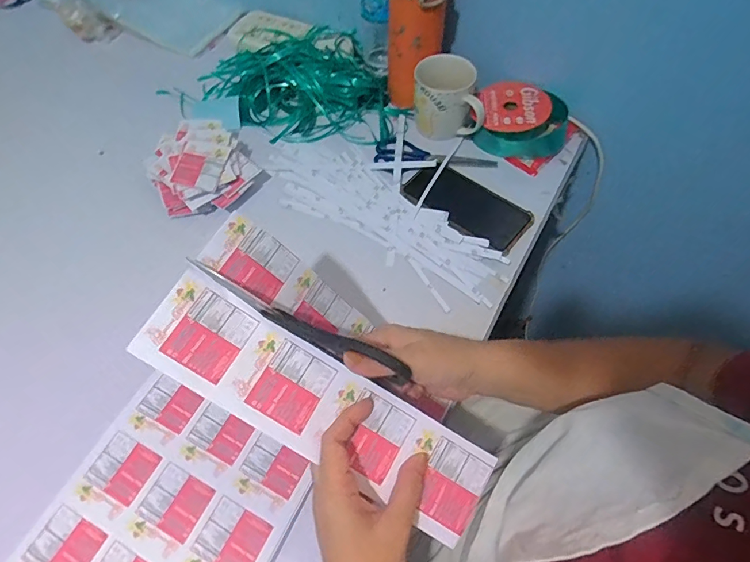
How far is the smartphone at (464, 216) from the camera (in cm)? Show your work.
Edges: (412, 176), (520, 237)
Actual size parallel to the image plane: about 16.4 cm
Size in the image = sqrt((520 - 412)^2 + (237 - 176)^2) = 124 px
Focal length: about 440 px
Depth = focal length * actual size / size in the image = 440 * 16.4 / 124 = 58.2 cm
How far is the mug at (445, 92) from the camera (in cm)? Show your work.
Edges: (447, 53), (447, 139)
Actual size parallel to the image plane: about 12.3 cm
Size in the image = 139 - 53 = 86 px
Depth = focal length * actual size / size in the image = 440 * 12.3 / 86 = 62.9 cm
